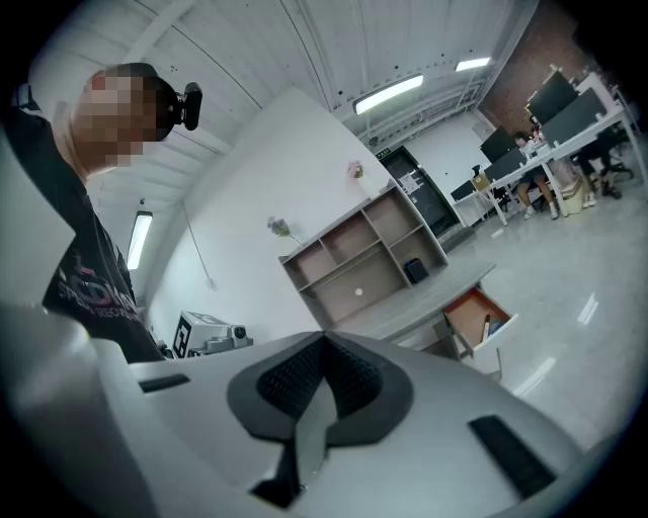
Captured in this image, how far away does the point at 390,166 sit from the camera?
3170 mm

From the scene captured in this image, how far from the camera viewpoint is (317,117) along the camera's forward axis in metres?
1.012

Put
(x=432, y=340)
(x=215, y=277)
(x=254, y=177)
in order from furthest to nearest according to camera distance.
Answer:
1. (x=215, y=277)
2. (x=254, y=177)
3. (x=432, y=340)

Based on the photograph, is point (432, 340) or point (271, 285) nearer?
point (432, 340)

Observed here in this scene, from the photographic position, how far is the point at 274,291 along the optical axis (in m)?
1.204

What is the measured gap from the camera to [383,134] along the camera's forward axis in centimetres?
261.2

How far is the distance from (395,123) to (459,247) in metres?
2.651

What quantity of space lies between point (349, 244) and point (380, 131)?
103.75 inches

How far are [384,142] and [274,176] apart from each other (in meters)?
3.101

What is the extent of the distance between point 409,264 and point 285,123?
1.503m

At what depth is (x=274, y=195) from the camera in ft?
3.764

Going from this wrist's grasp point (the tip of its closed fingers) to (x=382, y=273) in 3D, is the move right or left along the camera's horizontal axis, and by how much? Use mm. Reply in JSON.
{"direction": "right", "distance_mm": 390}

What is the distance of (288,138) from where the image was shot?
1089 mm

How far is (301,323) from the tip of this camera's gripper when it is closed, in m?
1.162

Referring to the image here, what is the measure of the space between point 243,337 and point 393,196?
1028 mm

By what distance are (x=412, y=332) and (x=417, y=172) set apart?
3.822 m

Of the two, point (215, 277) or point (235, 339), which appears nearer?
point (235, 339)

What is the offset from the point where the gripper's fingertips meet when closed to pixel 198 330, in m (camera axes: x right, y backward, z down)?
(-0.139, -0.036, 0.035)

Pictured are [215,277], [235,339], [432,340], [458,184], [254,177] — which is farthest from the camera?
[458,184]

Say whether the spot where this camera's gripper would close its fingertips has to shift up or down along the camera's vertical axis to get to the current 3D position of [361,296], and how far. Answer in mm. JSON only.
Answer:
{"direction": "down", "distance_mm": 219}

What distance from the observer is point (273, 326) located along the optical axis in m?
1.234

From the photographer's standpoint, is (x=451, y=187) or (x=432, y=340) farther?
(x=451, y=187)

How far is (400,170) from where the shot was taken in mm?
3110

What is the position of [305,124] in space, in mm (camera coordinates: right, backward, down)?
(-143, -1043, -1095)

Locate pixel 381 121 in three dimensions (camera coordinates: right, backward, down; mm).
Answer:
(1009, -2044, -2320)

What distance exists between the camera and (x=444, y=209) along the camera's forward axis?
287.5 cm

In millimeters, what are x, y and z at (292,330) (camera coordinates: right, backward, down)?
(-251, -1182, 609)
